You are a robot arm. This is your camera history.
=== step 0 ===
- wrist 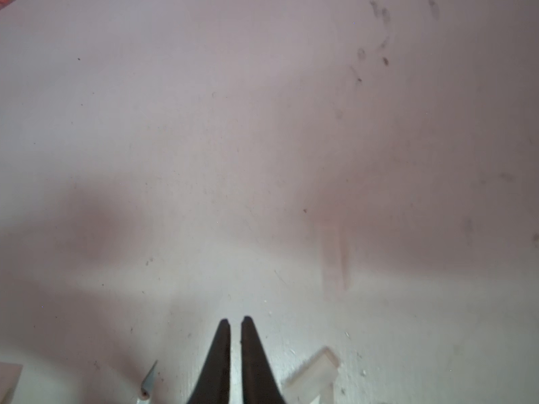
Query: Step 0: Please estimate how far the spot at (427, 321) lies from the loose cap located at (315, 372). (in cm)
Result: 7
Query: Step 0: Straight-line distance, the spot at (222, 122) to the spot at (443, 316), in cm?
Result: 18
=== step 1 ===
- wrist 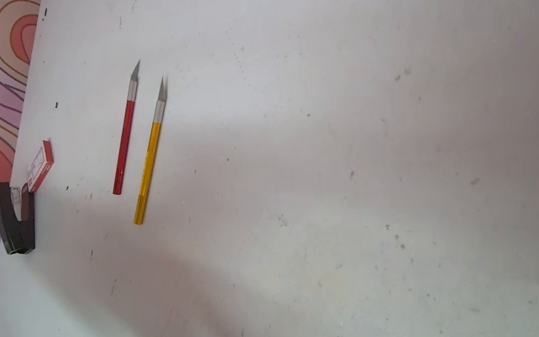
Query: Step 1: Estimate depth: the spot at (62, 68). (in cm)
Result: 47
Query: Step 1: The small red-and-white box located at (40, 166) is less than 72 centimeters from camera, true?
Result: yes
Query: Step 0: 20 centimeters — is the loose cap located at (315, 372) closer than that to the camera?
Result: yes
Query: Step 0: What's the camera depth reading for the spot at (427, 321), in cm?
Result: 14
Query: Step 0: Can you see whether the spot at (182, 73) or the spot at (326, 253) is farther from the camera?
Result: spot at (182, 73)
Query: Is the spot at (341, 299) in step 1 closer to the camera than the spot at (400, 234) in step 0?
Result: no
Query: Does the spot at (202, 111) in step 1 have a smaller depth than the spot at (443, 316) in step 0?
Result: no
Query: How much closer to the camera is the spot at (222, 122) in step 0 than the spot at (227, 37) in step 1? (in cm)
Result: 11
